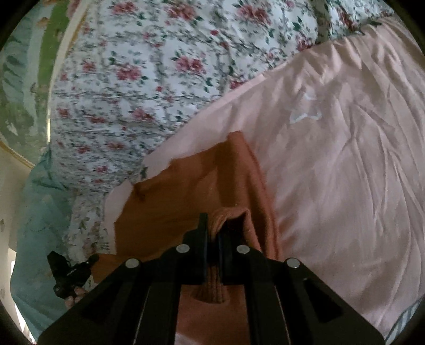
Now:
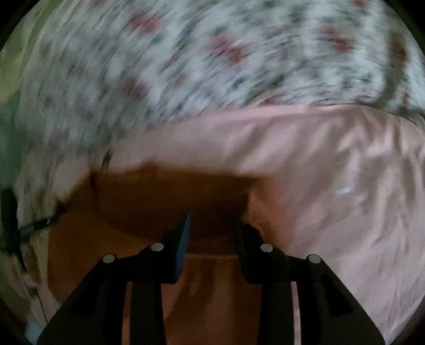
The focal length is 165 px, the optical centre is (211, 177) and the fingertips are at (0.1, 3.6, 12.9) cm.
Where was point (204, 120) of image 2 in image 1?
[200, 116]
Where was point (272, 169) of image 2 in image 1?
[249, 128]
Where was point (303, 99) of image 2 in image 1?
[260, 69]
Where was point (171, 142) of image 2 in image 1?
[184, 140]
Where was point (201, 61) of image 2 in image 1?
[177, 79]
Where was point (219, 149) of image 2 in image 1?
[214, 130]
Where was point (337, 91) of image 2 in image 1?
[279, 50]
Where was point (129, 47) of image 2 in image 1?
[128, 89]
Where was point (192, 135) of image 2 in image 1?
[195, 129]
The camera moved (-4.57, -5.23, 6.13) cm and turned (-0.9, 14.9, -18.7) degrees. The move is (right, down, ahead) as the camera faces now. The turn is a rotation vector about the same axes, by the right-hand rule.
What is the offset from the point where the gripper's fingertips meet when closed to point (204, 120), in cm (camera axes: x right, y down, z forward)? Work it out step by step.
Same point in image 1: (200, 116)
Lens distortion: small
With the camera's turn undone = (200, 116) rotated by (0.9, -14.9, 18.7) degrees = (178, 103)
Disparity in x = 178 - 204 = -26 px
Pixels from centre = 178 - 211 = -33 px
Depth = (focal length * move right - pixels from centre * move ahead) / disparity = (165 * (-4.57) - (-33) * 6.13) / (-26) = (-754.05 - (-202.29)) / (-26) = -551.76 / (-26) = 21.2 cm
Right of the camera ~ -0.9 cm
Down from the camera ~ -7.7 cm
Offset = (right, down, depth) - fingertips = (-0.9, -7.7, 21.2) - (0.1, 3.6, 12.9) = (-1.0, -11.3, 8.3) cm
If I closed now, would that point be between the fingertips? no
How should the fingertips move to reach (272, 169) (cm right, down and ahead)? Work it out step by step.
Same point in image 1: (249, 128)
Lens distortion: small
With the camera's turn undone = (249, 128) rotated by (0.9, -14.9, 18.7) degrees = (220, 135)
Disparity in x = 220 - 272 = -52 px
Pixels from centre = 220 - 211 = 9 px
Depth = (focal length * move right - pixels from centre * move ahead) / disparity = (165 * (-4.57) - 9 * 6.13) / (-52) = (-754.05 - 55.17) / (-52) = -809.22 / (-52) = 15.6 cm
Right of the camera ~ 6.0 cm
Down from the camera ~ -0.8 cm
Offset = (right, down, depth) - fingertips = (6.0, -0.8, 15.6) - (0.1, 3.6, 12.9) = (5.9, -4.4, 2.7) cm
If I closed now, would that point be between the fingertips? no
